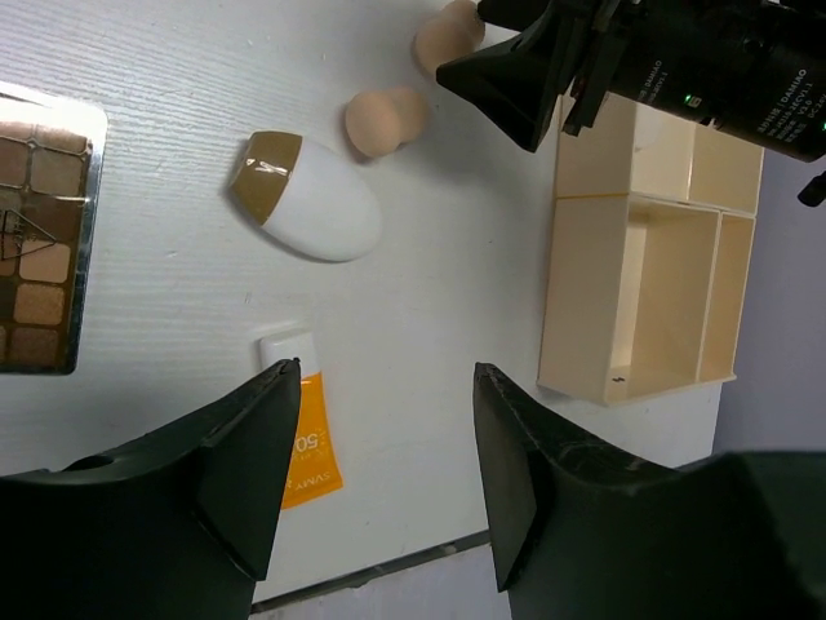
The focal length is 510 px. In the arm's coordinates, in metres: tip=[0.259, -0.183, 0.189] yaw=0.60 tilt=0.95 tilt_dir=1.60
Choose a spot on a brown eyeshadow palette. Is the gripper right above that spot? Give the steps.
Brown eyeshadow palette: at (53, 136)
Where the gripper would land: (211, 313)
Gap right in the image ≈ -0.069 m
Gap up in the image ≈ 0.088 m
Image right, in the arm's axes = (cos(yaw), sin(yaw)) = (cos(0.60), sin(0.60)) = (0.825, 0.565)
Image up, in the arm's axes = (-sin(yaw), cos(yaw)) = (-0.565, 0.825)
Move = gap right × image right + gap up × image up = -0.069 × (0.825, 0.565) + 0.088 × (-0.565, 0.825) = (-0.107, 0.034) m
Target = tip + move = (0.259, -0.183) + (-0.107, 0.034) = (0.152, -0.149) m
Distance to move = √((-0.107)² + 0.034²) = 0.112 m
Lined up (within 0.02 m)? 0.112 ≥ 0.02, so no
